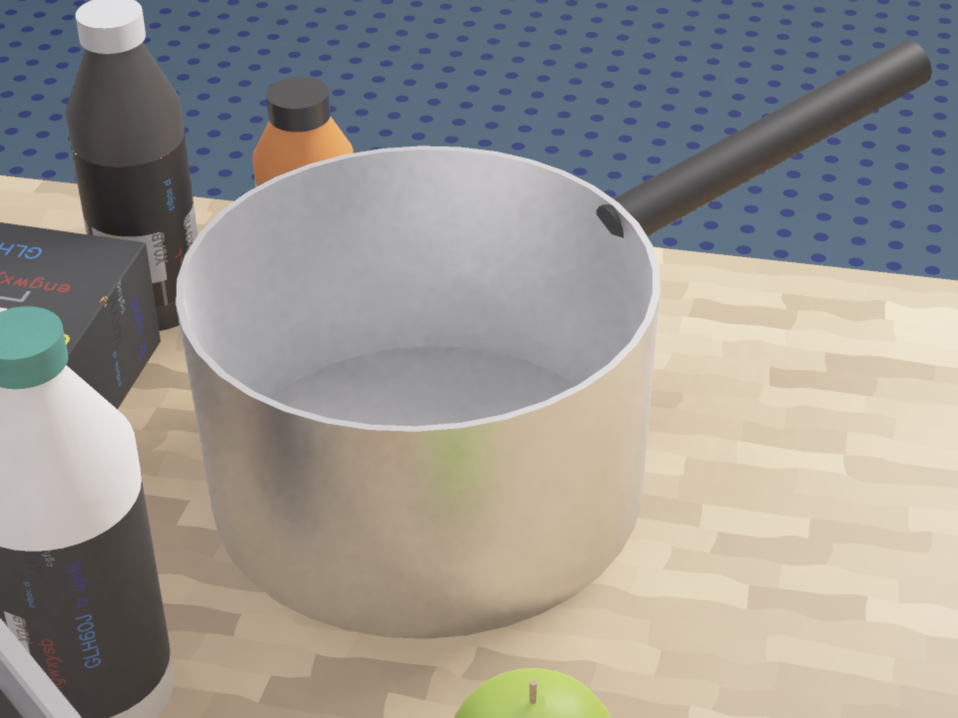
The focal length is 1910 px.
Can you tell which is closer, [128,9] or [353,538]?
[353,538]

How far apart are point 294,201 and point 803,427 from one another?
25.7cm

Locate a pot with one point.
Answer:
(449,339)

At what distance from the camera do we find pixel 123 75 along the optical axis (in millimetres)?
873

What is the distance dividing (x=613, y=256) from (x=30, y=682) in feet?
1.356

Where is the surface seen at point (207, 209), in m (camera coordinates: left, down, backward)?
(0.148, -0.081, -1.036)

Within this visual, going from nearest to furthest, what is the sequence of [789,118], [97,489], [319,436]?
[97,489] < [319,436] < [789,118]

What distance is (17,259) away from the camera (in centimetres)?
89.6

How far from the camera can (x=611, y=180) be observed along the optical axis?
2.172 meters

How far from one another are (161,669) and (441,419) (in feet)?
0.658

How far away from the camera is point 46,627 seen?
0.699 m

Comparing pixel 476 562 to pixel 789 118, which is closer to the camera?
pixel 476 562

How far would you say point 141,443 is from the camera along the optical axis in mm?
884

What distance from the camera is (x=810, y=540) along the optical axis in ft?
2.712

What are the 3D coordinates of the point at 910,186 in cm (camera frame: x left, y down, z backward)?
(-48.8, -19.4, -215.3)

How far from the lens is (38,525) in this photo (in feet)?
2.190

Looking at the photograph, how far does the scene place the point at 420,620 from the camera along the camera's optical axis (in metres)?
0.778

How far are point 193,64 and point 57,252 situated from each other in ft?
5.048
